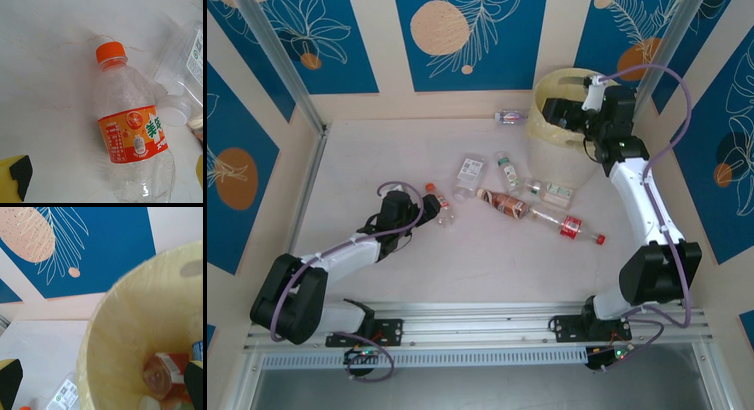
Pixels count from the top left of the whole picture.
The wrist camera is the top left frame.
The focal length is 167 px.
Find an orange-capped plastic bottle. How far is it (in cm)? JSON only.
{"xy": [131, 139], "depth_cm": 13.4}
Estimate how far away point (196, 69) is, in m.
0.219
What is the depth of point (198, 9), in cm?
38.6
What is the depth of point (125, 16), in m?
0.242
